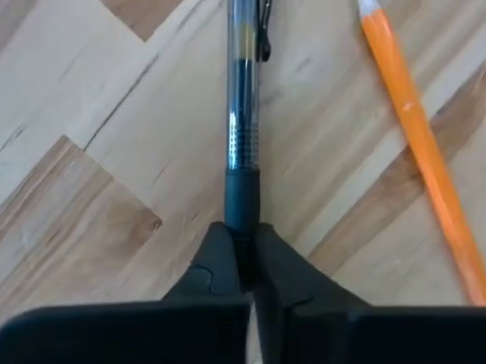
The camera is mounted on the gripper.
(1) Nudge the pen located at (241, 131) a little leftward in the picture: are the orange pencil located at (420, 131) and the pen located at (241, 131) then further apart or closer together?
Solution: further apart
(2) If this photo were rotated 90 degrees clockwise, would the orange pencil located at (420, 131) be below or above the pen located at (241, 131)?
Solution: below
